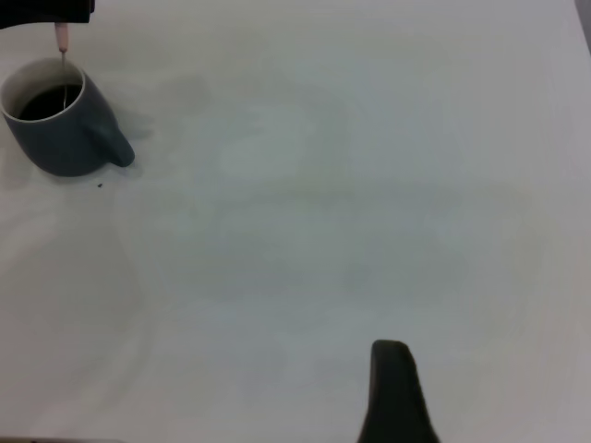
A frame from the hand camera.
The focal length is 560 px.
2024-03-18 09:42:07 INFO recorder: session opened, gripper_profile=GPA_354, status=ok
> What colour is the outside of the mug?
dark grey
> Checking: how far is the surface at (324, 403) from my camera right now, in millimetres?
415
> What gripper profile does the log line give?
GPA_354
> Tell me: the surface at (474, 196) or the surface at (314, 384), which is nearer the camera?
surface at (314, 384)
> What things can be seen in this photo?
a mug, a thin stick with a pink part, a pale tabletop, black gripper parts
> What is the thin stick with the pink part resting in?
the mug
